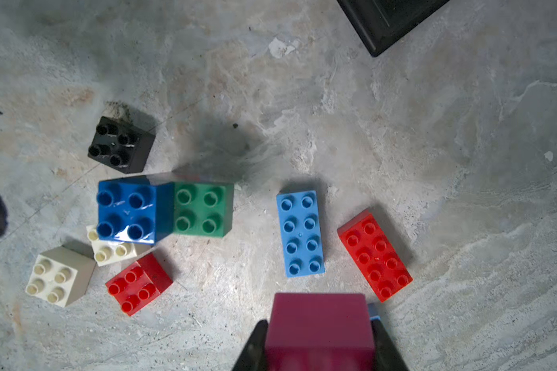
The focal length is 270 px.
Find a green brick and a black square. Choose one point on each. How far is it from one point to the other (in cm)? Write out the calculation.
Green brick: pixel (203, 201), depth ≈ 16.4 cm
Black square: pixel (121, 144), depth ≈ 19.5 cm
Gap in the image plane ≈ 8.2 cm
Depth gap = 19.5 - 16.4 = 3.1 cm
Distance = sqrt(gap in the image plane^2 + depth gap^2) = sqrt(8.2^2 + 3.1^2) = 8.8 cm
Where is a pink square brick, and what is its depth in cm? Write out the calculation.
Location: (320, 340)
Edge pixels: (266, 357), (373, 357)
Size in pixels = 373 - 266 = 107 px
Real size ≈ 3.0 cm
Depth = focal length * real size / size in pixels = 270 * 3.0 / 107 = 7.6 cm
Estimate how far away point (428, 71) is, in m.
0.224
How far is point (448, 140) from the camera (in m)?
0.230
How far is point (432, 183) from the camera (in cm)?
23.1
